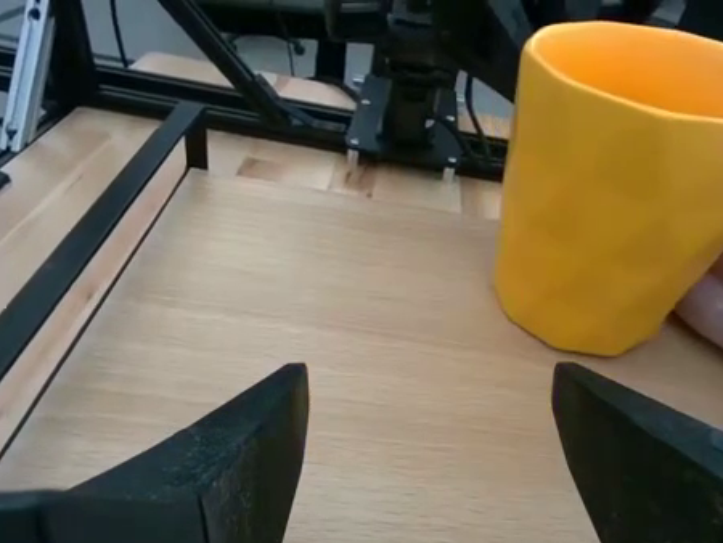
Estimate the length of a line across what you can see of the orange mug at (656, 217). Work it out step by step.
Real size ≈ 12.0 cm
Edge pixels: (639, 345), (681, 31)
Size in the image = sqrt((681 - 639)^2 + (345 - 31)^2) = 317 px
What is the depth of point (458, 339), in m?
0.20
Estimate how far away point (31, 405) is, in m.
0.15
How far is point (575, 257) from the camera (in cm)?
17.8
